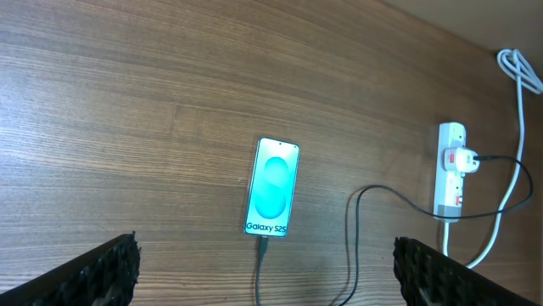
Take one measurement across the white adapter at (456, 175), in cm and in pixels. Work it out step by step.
Real size ≈ 19.3 cm
Endpoints: (454, 216), (460, 123)
Size in the image = sqrt((460 - 454)^2 + (216 - 123)^2) = 93 px
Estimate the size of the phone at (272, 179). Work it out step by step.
Real size ≈ 14.4 cm
Endpoints: (265, 235), (278, 141)
Size in the image = sqrt((278 - 265)^2 + (235 - 141)^2) = 95 px
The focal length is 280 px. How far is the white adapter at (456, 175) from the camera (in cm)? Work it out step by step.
Depth = focal length * real size / size in the image = 280 * 19.3 / 93 = 58.1 cm
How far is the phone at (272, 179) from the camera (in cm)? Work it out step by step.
Depth = focal length * real size / size in the image = 280 * 14.4 / 95 = 42.4 cm
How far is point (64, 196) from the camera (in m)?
0.323
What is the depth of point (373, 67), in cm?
52.2
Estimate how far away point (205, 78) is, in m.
0.396
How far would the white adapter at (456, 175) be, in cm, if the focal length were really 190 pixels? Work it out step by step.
Depth = focal length * real size / size in the image = 190 * 19.3 / 93 = 39.4 cm
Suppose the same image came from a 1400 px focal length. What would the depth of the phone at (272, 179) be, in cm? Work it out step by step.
Depth = focal length * real size / size in the image = 1400 * 14.4 / 95 = 212.2 cm
